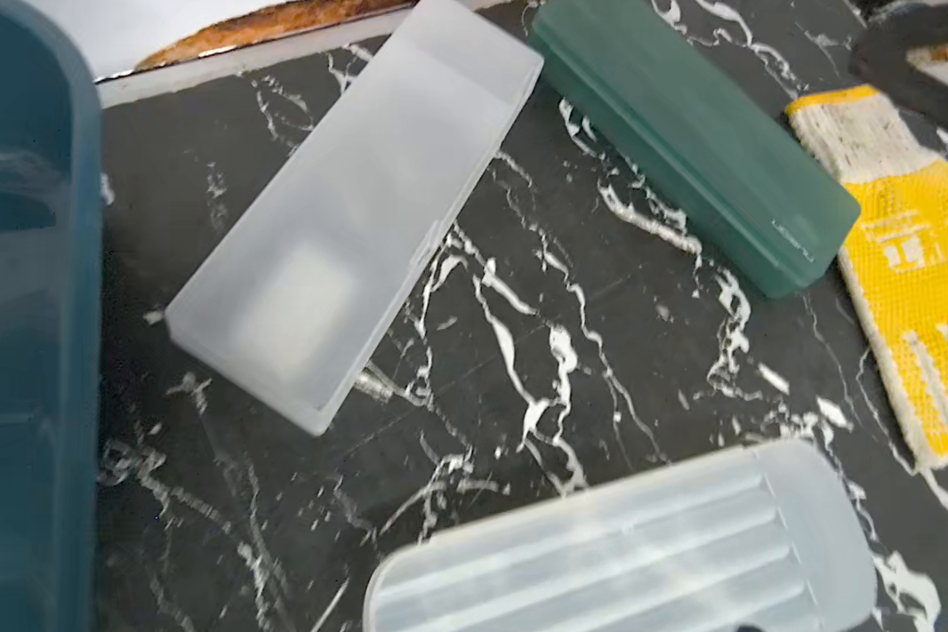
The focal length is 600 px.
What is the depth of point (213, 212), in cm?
26.2
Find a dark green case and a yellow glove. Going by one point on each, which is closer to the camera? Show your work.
Dark green case: pixel (724, 164), depth ≈ 30.8 cm
Yellow glove: pixel (926, 256), depth ≈ 34.8 cm
Comparison: 30.8 < 34.8
Closer to the camera: dark green case
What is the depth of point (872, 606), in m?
0.269
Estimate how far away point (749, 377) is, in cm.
29.7
